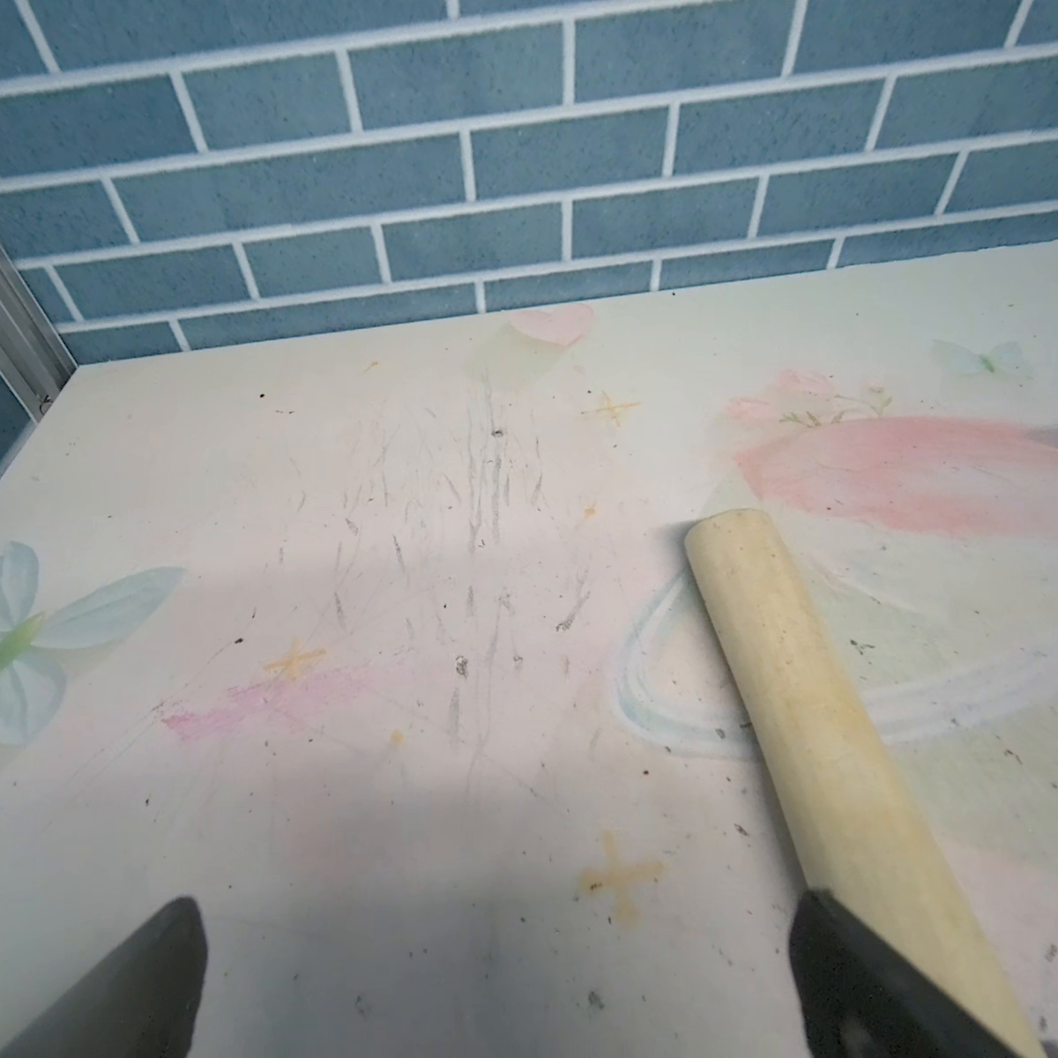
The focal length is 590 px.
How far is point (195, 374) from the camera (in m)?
0.373
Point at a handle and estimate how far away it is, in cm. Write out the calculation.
Position in the image: (865, 843)
Edge pixels: (790, 829), (898, 774)
Size in pixels = sqrt((898 - 790)^2 + (829 - 774)^2) = 121 px
Physical size ≈ 3.3 cm
Depth = focal length * physical size / size in pixels = 590 * 3.3 / 121 = 16.1 cm
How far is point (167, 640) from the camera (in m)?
0.238
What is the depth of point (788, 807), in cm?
16.8
